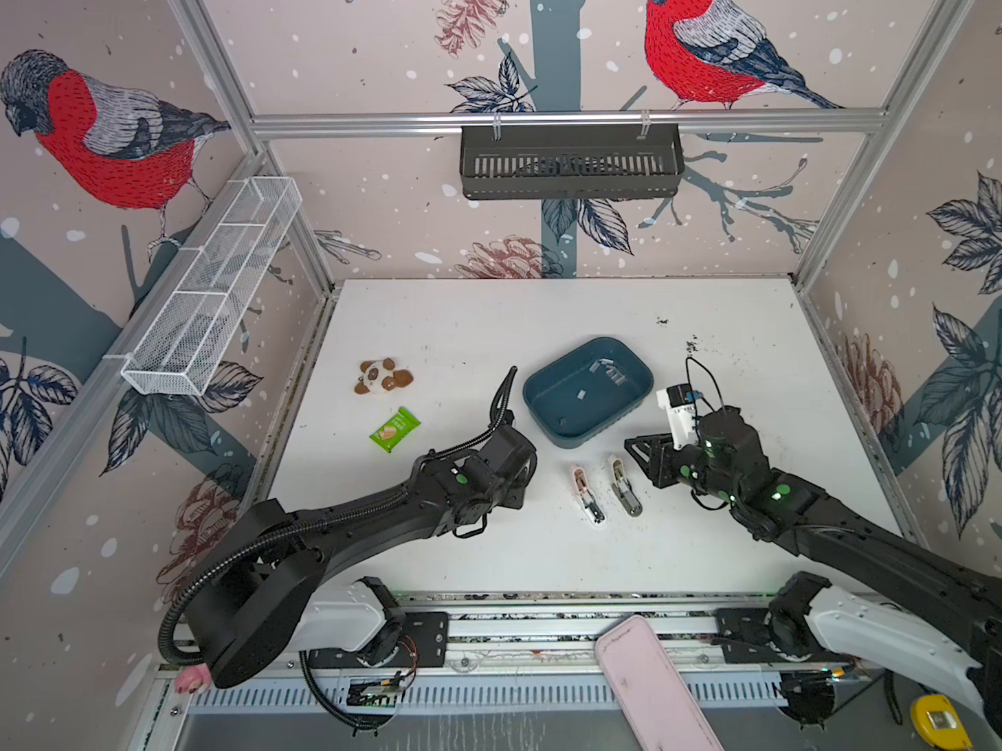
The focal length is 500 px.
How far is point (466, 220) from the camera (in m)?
1.15
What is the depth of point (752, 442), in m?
0.61
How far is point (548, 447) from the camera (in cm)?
95.4
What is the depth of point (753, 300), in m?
1.19
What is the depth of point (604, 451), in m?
0.95
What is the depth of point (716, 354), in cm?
109.6
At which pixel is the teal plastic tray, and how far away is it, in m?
(593, 385), 1.041 m
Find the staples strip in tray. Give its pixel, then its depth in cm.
(608, 365), 106.3 cm
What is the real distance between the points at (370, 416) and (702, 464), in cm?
64.8
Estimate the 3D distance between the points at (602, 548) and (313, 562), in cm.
53.7
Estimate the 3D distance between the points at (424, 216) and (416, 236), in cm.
6.6
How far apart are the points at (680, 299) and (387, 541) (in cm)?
87.6
